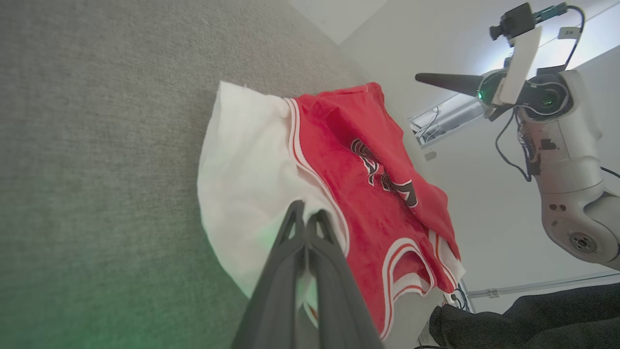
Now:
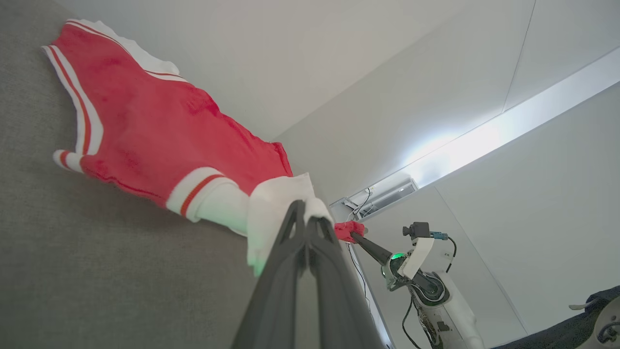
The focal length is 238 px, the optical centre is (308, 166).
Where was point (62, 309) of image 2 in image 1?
[212, 278]
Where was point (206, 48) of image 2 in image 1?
out of view
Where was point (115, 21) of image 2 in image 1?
out of view
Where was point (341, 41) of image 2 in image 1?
out of view
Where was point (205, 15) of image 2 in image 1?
out of view
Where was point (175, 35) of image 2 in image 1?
out of view
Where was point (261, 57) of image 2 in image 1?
out of view
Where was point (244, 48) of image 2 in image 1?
out of view
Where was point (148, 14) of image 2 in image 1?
out of view
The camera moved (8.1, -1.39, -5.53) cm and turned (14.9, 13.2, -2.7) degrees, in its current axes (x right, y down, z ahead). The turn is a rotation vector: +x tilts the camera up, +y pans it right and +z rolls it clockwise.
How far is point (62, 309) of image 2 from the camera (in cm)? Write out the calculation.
In image 1: (212, 278)
Lens distortion: too large to triangulate
Depth ≈ 13.4 cm
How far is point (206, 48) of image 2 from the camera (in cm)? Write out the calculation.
In image 1: out of view, so can't triangulate
Depth ≈ 55.5 cm
